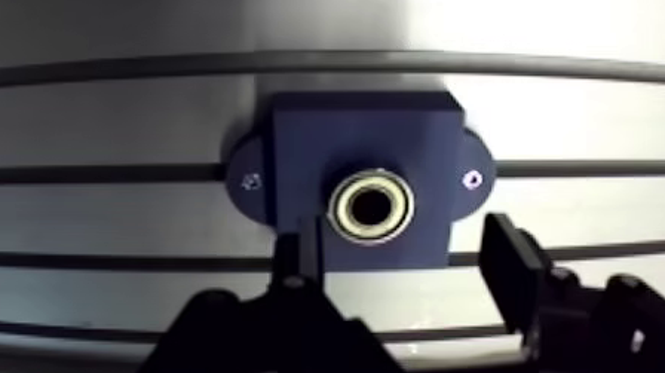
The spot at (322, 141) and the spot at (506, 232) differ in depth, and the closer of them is the spot at (506, 232).
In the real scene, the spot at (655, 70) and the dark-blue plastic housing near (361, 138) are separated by 0.156 m, point to point.
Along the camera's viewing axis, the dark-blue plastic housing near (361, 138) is 0.221 m out.
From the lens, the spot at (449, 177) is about 0.230 m away.
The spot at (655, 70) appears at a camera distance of 0.245 m.
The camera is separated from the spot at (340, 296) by 0.285 m.
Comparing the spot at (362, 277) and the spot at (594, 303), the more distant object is the spot at (362, 277).
